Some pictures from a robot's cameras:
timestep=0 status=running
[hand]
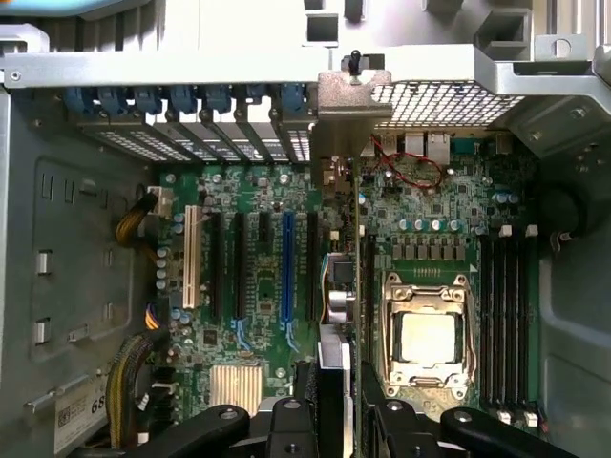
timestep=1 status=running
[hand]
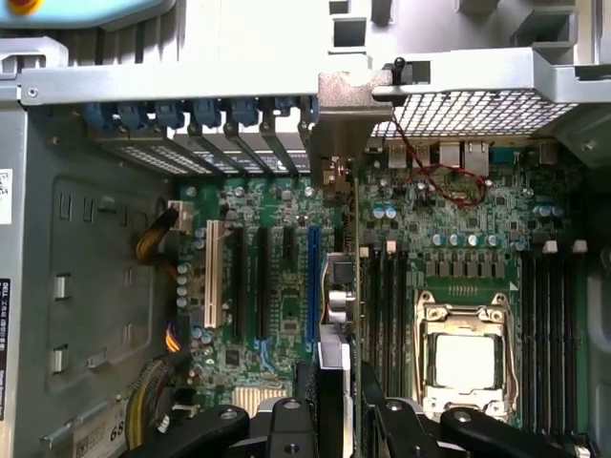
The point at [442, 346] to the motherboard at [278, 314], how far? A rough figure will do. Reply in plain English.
About 130 millimetres apart.
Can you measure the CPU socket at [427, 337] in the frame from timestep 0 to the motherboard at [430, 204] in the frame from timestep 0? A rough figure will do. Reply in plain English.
About 109 millimetres, straight-line.
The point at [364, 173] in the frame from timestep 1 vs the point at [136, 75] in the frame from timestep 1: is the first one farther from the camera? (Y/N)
Y
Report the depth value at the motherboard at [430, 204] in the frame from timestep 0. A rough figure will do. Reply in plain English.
315 millimetres from the camera.
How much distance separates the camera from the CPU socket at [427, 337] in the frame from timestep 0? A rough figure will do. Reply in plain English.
Close to 304 millimetres.
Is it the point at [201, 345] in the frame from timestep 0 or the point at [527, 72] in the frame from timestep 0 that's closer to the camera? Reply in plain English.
Should be the point at [527, 72] in the frame from timestep 0.
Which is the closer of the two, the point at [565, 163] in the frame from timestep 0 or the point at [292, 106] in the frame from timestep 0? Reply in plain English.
The point at [292, 106] in the frame from timestep 0, by the look of it.
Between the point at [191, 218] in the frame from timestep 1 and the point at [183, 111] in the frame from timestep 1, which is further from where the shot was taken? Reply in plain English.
The point at [191, 218] in the frame from timestep 1 is further away.
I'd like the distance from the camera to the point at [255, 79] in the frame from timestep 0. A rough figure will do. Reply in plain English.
It's 174 millimetres away.
